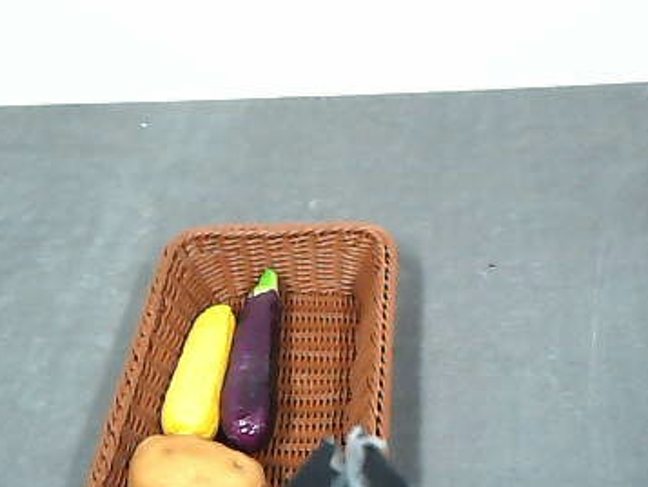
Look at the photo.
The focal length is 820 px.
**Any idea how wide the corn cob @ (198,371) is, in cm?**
About 3.7 centimeters

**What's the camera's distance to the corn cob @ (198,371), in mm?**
About 587 millimeters

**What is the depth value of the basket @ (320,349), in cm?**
About 65.5 centimeters

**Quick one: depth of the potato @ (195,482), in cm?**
About 51.3 centimeters

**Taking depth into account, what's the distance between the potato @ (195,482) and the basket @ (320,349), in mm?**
About 176 millimeters

